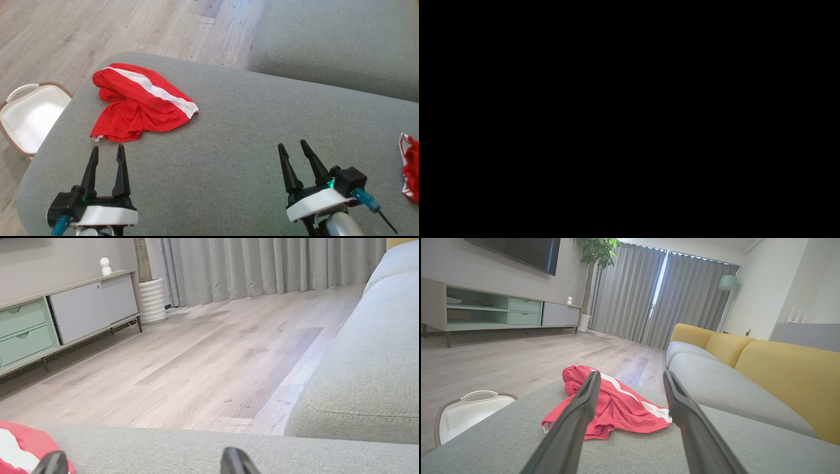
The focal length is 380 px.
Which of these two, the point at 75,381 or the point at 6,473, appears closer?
the point at 6,473

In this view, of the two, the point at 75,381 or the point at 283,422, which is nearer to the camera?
the point at 283,422

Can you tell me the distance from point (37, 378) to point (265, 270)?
228.5 cm

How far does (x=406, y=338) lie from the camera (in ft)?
2.362

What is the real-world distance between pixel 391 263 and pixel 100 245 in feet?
7.408

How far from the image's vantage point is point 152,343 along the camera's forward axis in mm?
2743

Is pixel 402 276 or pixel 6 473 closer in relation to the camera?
pixel 6 473

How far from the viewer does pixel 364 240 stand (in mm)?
3402

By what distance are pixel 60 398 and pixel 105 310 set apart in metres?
1.057

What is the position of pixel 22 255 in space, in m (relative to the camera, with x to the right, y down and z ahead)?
(-1.271, -0.688, 2.570)

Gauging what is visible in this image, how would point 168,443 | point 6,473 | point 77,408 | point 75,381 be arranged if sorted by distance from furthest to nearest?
point 75,381 > point 77,408 > point 168,443 > point 6,473

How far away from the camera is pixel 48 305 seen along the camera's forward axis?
2.332 m

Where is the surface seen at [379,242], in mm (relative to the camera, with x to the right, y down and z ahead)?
(1272, -837, 3363)

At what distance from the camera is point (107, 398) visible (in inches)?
69.46

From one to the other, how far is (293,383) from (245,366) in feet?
1.113

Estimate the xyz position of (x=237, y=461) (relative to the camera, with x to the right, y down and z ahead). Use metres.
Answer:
(0.007, 0.026, 0.096)

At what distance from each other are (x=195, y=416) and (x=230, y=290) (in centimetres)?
265.9

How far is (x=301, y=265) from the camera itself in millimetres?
3643

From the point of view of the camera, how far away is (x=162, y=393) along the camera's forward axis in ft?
5.627

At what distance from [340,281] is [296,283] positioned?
13.92 inches

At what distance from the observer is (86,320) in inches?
102.40

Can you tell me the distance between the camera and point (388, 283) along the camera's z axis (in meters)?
1.305

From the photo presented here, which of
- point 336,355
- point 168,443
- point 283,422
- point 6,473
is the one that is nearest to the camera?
point 6,473
